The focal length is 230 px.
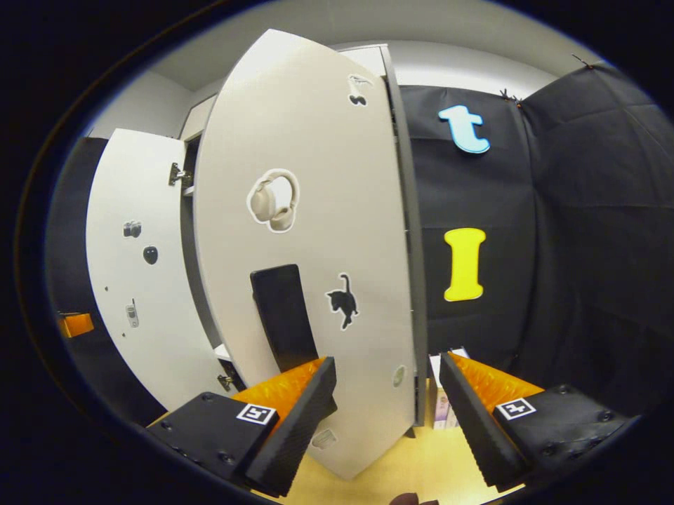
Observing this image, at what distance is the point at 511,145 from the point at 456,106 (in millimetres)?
312

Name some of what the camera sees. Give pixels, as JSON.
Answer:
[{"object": "wooden floor", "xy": [415, 463]}]

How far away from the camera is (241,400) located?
0.258ft

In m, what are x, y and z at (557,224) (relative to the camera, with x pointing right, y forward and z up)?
(0.792, 0.514, 0.128)

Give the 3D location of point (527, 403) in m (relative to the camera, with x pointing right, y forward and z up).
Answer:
(0.070, 0.043, -0.069)

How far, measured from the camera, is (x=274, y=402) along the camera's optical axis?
8.1 centimetres

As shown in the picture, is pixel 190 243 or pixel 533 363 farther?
pixel 533 363

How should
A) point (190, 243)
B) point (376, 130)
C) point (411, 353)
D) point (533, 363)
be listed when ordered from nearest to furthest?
point (376, 130) < point (411, 353) < point (190, 243) < point (533, 363)

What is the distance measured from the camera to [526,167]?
0.62 metres

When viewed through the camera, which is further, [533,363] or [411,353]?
[533,363]

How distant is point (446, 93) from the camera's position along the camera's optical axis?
26.85 inches

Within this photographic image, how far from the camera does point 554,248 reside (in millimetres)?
541

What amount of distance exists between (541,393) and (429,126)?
3.123 ft

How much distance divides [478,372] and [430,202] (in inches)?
28.45

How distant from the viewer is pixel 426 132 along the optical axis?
70.2cm

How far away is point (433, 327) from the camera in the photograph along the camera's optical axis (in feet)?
2.42

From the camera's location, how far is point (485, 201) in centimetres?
67.6

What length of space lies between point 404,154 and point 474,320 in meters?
0.78
